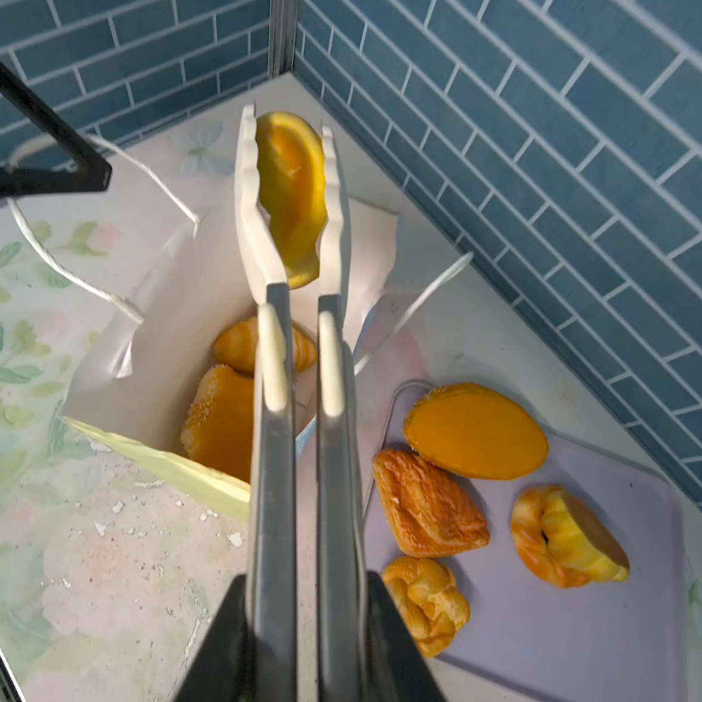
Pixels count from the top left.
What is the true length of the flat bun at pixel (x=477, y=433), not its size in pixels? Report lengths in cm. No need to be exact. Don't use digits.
Seventeen centimetres.
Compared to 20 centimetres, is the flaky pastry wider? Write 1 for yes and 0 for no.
0
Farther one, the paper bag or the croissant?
The croissant.
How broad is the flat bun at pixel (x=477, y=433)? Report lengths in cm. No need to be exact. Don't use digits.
Ten centimetres.
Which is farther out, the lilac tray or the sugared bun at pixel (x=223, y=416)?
The lilac tray.
